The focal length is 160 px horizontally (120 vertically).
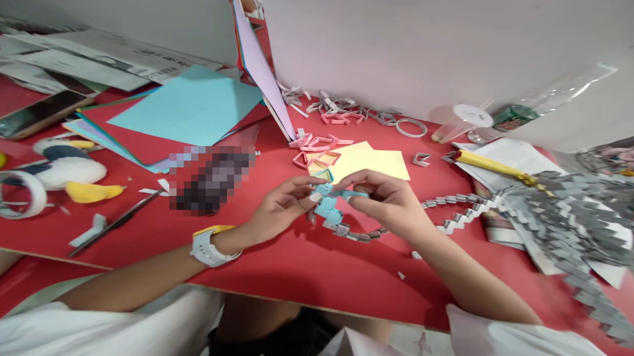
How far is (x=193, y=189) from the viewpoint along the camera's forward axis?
285mm

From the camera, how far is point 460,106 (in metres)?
0.35

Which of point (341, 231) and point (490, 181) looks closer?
point (341, 231)

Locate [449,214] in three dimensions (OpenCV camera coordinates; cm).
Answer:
(27.6, 10.0, 32.4)

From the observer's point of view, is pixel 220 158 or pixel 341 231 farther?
pixel 220 158

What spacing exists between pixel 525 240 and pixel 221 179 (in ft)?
1.97

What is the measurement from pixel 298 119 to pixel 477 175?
46.6 centimetres

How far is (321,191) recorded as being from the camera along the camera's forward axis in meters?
0.20

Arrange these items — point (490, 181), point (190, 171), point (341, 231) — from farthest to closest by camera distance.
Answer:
1. point (490, 181)
2. point (190, 171)
3. point (341, 231)

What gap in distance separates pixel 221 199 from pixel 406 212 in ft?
0.98

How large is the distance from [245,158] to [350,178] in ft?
0.78

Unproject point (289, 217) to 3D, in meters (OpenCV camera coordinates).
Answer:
(-0.032, 0.061, 0.193)

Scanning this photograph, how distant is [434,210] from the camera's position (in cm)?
32.6

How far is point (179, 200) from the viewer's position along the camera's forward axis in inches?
10.82

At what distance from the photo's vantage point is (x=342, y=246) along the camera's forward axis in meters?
0.27

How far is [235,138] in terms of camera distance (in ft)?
1.23

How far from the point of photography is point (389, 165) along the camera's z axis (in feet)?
1.22

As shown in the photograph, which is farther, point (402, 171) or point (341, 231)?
point (402, 171)

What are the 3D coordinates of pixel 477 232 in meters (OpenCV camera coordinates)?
(0.322, 0.146, 0.311)

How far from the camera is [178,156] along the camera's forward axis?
0.28 meters

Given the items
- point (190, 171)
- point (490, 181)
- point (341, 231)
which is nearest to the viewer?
point (341, 231)

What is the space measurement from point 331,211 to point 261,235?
9.2 centimetres

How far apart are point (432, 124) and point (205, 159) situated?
605 mm
